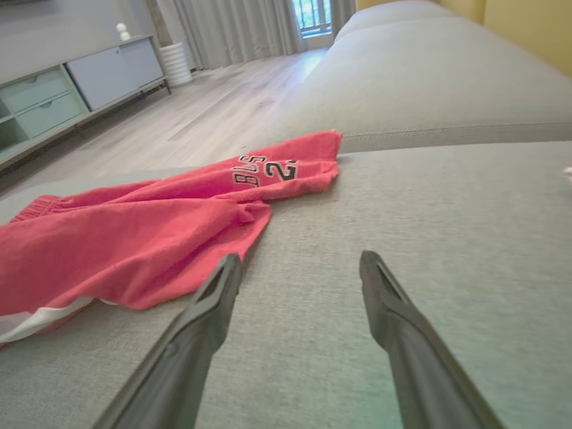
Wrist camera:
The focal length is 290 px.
Tell me the distance from the camera to the spot at <301, 376>.

Approximately 0.13 meters

How far from the camera would you say the spot at <183, 323> is?

Approximately 0.08 meters

what's the real distance the spot at <399, 174> to the spot at <202, 30>

Approximately 3.95 meters

Any idea how far the spot at <301, 376> is from the spot at <183, 323>?

Approximately 0.08 meters

I want to know how far the spot at <399, 174> is from the camera.

Approximately 0.27 meters

Does the spot at <8, 34> appear deeper in the image than the spot at <202, 30>? (Y/N)

N

As seen in the photo, which lies farther from the camera: the spot at <205, 93> or the spot at <15, 71>?

The spot at <205, 93>

